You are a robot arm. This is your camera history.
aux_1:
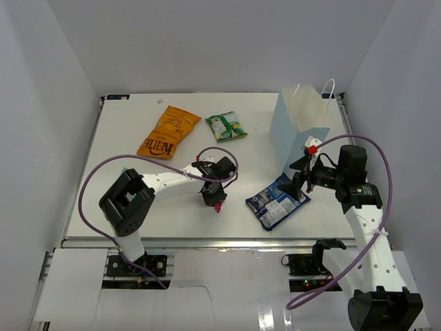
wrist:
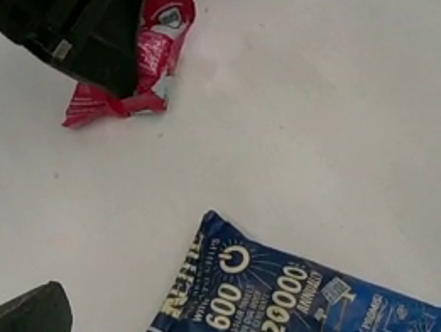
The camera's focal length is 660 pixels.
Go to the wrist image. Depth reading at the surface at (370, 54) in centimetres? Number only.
40
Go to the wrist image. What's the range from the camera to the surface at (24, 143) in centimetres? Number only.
42
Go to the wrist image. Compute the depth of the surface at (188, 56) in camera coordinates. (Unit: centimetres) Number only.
42
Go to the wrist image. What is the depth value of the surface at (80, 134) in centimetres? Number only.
41
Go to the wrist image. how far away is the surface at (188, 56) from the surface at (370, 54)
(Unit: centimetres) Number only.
11
